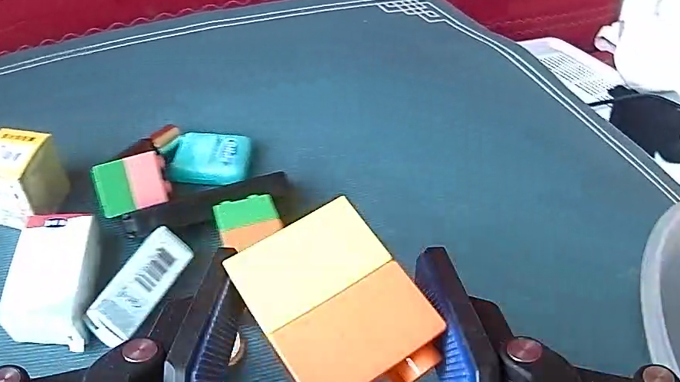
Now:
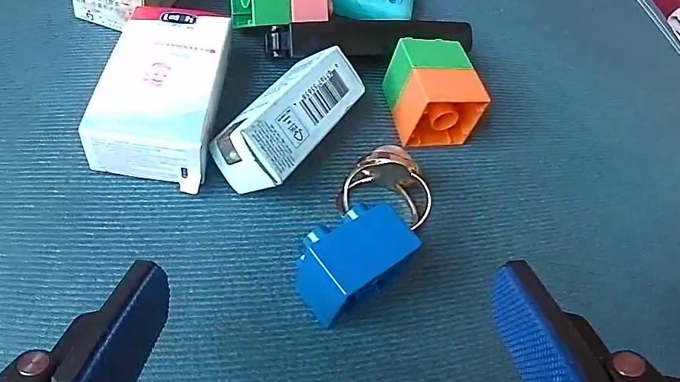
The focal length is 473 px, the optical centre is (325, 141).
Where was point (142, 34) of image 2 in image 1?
[31, 239]
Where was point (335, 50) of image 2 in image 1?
[162, 229]
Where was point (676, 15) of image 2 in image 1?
[602, 35]
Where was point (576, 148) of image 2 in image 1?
[412, 250]
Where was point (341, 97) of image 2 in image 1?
[170, 266]
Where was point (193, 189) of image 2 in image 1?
[79, 348]
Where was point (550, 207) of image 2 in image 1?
hidden
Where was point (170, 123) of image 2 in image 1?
[52, 307]
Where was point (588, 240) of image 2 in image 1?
hidden
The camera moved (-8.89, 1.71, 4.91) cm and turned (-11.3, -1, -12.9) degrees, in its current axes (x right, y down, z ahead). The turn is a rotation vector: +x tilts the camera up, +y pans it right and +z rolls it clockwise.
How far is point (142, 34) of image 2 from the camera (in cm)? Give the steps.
In image 1: (31, 239)
Lens distortion: too large to triangulate
Depth ~ 18.2 cm
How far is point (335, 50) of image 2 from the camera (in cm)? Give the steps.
In image 1: (162, 229)
Lens distortion: too large to triangulate
Depth ~ 19.1 cm
